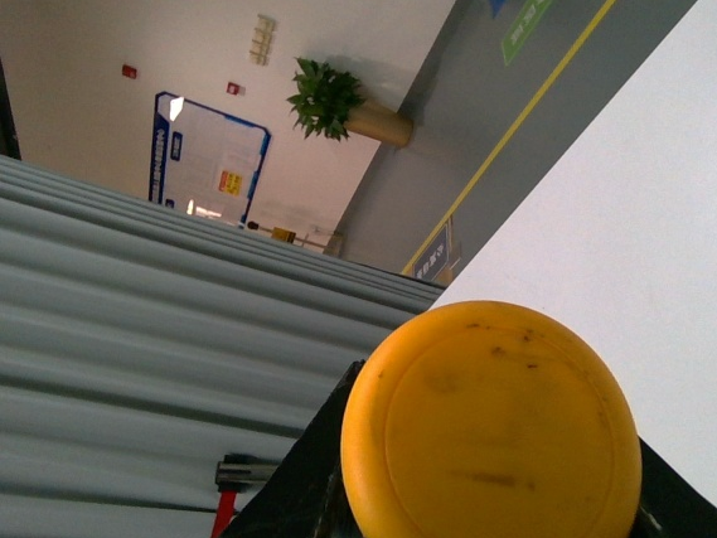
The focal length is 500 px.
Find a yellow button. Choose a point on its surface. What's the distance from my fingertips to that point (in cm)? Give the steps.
Where the fingertips would meet: pixel (443, 379), depth: about 10.0 cm
Yellow button: pixel (492, 440), depth: about 6.4 cm
Forward = object depth - fingertip depth = 6.4 - 10.0 = -3.6 cm
Right of the fingertips: about 0.3 cm
Down from the fingertips: about 0.0 cm
Straight-line distance = sqrt(forward^2 + right^2 + down^2) = sqrt((-3.6)^2 + 0.3^2 + 0.0^2) = 3.6 cm
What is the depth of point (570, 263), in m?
0.455
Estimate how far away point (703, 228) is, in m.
0.331
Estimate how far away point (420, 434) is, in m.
0.064
